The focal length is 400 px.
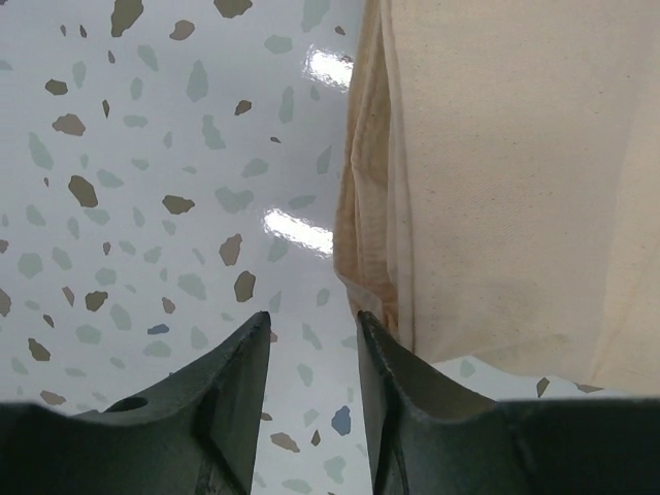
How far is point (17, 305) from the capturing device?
10.70 inches

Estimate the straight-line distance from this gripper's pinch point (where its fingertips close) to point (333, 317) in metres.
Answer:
0.083

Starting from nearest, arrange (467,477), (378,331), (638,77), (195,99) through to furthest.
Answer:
(467,477)
(378,331)
(638,77)
(195,99)

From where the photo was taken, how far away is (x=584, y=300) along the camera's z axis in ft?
0.586

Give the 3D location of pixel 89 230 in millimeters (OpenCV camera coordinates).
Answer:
(-152, -13, 245)

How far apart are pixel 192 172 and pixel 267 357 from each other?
0.415 ft

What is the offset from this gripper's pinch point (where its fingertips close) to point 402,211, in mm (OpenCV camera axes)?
(35, -40, 18)

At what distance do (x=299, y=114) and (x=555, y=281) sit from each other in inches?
5.64

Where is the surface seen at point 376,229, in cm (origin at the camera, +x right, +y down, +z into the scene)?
(1.7, -0.9, 17.4)

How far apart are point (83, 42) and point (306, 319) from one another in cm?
19.3

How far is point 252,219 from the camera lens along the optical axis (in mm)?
222

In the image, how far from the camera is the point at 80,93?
221 mm

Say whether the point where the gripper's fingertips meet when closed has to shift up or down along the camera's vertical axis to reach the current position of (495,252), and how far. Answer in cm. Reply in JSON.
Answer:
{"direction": "up", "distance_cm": 2.4}

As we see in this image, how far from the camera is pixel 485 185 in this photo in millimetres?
162

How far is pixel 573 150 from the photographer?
158 mm

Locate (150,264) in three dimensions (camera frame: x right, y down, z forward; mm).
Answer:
(-113, 8, 243)

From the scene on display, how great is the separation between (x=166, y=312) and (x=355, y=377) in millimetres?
124

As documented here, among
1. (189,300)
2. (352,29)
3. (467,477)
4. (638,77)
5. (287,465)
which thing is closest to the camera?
(467,477)

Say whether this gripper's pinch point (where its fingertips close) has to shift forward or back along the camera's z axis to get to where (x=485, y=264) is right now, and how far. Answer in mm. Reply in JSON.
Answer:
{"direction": "forward", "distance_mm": 22}

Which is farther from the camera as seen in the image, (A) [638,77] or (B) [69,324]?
(B) [69,324]

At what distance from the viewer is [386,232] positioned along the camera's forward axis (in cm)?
17.4

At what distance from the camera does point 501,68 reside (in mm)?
151

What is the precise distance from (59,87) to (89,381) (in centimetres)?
19.2

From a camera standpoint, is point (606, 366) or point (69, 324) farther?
point (69, 324)

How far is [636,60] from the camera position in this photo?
151mm

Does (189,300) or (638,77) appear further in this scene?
(189,300)

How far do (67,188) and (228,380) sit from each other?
21.7 centimetres
